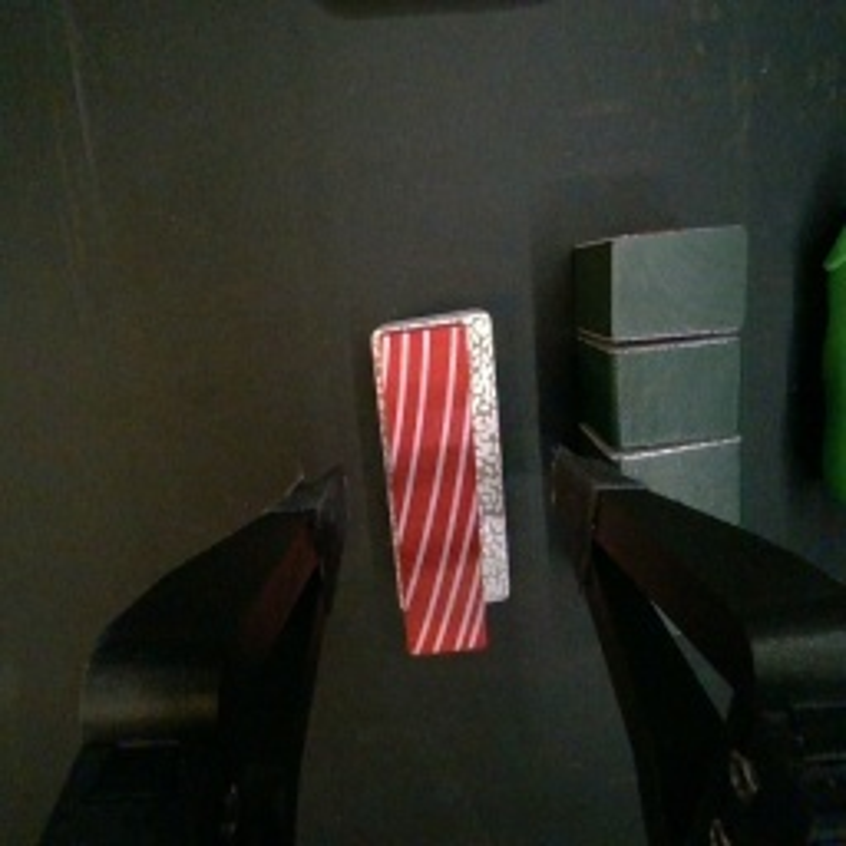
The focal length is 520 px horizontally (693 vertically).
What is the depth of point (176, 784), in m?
0.068
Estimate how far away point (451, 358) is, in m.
0.149
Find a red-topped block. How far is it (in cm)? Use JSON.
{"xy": [434, 484], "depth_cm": 15.4}
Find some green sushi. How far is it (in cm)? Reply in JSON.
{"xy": [659, 332], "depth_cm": 14.0}
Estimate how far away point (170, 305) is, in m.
0.170
